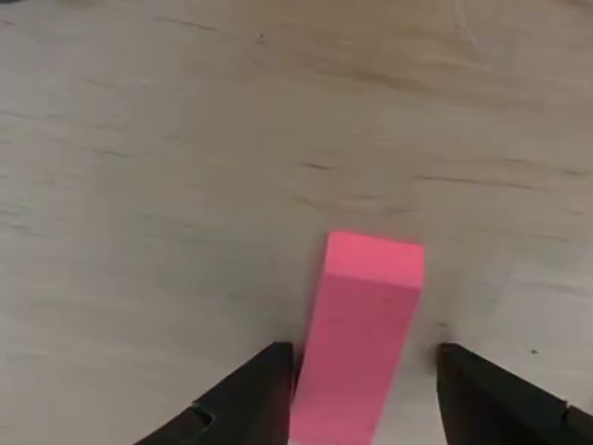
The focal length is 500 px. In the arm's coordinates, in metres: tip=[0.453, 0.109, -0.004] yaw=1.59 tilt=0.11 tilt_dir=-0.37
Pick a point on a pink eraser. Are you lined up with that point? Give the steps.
Pink eraser: pixel (360, 339)
Where the gripper would land: (368, 362)
Gap right in the picture ≈ -0.002 m
Gap up in the picture ≈ 0.012 m
Picture right, in the arm's axes = (cos(yaw), sin(yaw)) = (cos(1.59), sin(1.59)) = (-0.019, 1.000)
Picture up, in the arm's axes = (-sin(yaw), cos(yaw)) = (-1.000, -0.019)
Move = gap right * picture right + gap up * picture up = -0.002 * (-0.019, 1.000) + 0.012 * (-1.000, -0.019) = (-0.012, -0.002) m
New position = tip + move = (0.453, 0.109) + (-0.012, -0.002) = (0.441, 0.107) m
Length of the move = sqrt((-0.012)^2 + (-0.002)^2) = 0.012 m
Lined up (within 0.02 m)? 0.012 < 0.02, so yes
